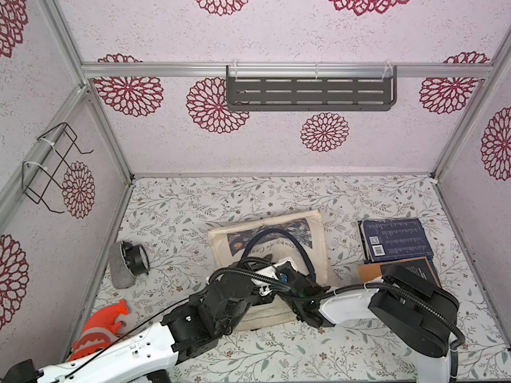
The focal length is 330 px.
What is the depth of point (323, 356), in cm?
82.9
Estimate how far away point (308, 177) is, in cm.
123.8
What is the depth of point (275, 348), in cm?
84.4
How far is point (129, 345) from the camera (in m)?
0.493
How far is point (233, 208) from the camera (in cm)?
114.0
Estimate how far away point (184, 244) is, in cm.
104.6
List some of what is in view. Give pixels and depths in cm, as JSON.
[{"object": "blue book held upright", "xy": [381, 238], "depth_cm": 99.6}, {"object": "red toy figure", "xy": [101, 328], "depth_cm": 79.9}]
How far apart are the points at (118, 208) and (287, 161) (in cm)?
65.1
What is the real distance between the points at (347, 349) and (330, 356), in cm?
5.0
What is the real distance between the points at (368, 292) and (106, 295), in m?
0.742
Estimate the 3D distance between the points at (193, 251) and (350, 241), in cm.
50.3
